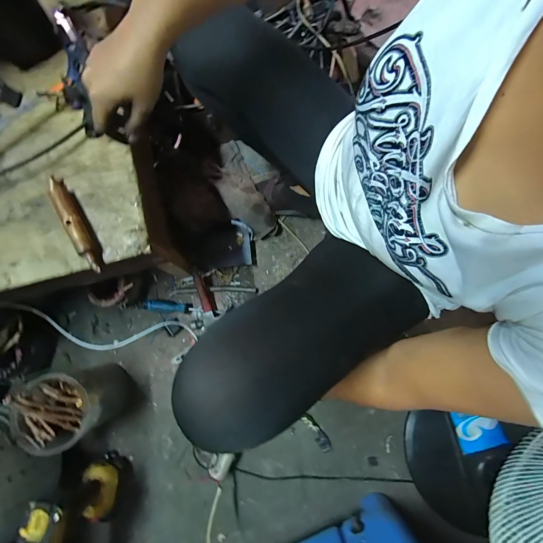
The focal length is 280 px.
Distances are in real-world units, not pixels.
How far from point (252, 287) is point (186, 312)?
17.7 centimetres

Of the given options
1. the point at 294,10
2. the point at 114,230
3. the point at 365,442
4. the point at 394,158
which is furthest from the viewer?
the point at 294,10

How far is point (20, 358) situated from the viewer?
0.62 m

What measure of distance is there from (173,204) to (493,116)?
0.66 metres

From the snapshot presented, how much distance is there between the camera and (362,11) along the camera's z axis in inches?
37.18

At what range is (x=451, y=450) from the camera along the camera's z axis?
0.62m

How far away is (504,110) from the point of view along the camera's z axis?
172mm

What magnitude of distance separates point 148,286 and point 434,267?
66.3cm

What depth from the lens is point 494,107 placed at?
0.17 meters

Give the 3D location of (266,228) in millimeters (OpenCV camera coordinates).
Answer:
(-13, -109, 712)

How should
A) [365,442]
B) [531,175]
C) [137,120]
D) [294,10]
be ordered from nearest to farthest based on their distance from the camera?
[531,175] → [137,120] → [365,442] → [294,10]

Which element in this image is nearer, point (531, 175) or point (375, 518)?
point (531, 175)

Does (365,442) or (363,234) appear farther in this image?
(365,442)

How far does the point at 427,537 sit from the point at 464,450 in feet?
0.63

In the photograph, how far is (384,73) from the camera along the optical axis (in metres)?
0.23

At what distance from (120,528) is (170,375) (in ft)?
1.06

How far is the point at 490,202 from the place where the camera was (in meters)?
0.20

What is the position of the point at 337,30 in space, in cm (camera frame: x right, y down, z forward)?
(17.3, -63.3, 73.0)

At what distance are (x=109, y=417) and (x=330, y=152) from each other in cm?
73.2

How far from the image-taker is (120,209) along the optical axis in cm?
42.4

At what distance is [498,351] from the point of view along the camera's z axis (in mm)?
210

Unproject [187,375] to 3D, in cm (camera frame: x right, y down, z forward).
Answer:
(-7.6, 9.4, 25.2)

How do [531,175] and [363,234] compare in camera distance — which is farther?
[363,234]
